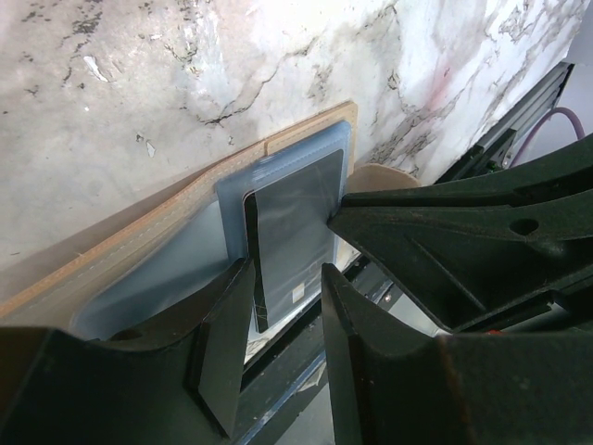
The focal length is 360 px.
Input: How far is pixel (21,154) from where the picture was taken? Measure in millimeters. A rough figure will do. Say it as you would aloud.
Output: Eighty-one millimetres.
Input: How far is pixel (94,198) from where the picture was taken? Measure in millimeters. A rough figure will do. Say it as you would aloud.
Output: Ninety-nine millimetres.
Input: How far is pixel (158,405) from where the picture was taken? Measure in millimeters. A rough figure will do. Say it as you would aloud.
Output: Fifty-eight millimetres.
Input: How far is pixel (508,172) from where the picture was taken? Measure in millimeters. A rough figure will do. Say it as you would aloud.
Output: One hundred sixty millimetres.
